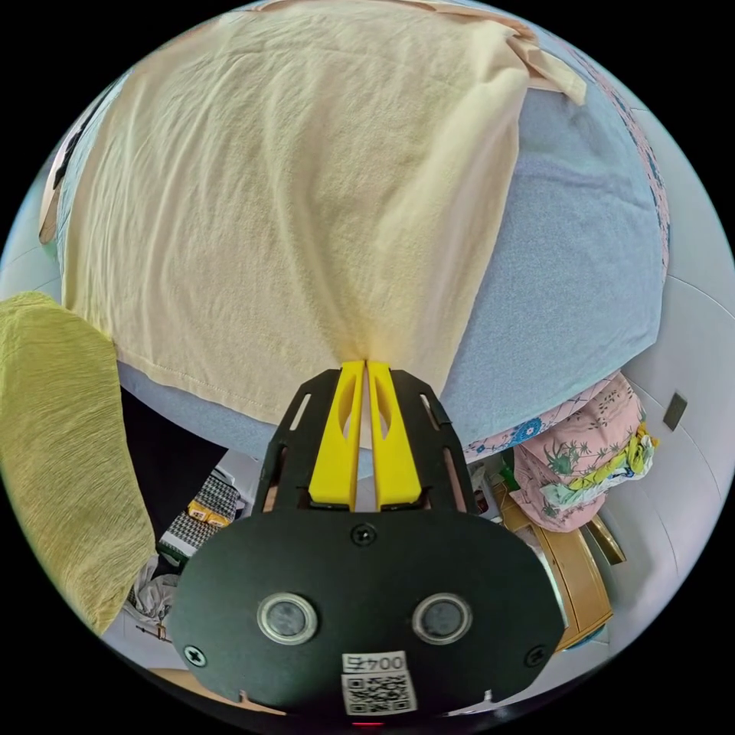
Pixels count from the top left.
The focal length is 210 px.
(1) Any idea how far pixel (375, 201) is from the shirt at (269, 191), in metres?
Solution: 0.085m
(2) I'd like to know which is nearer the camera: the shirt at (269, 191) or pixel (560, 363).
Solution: the shirt at (269, 191)
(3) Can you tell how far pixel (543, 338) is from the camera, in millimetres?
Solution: 202mm
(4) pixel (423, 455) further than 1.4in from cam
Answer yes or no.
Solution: yes
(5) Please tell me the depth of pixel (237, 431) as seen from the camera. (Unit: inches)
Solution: 9.6in
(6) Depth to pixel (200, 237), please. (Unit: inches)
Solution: 5.2in
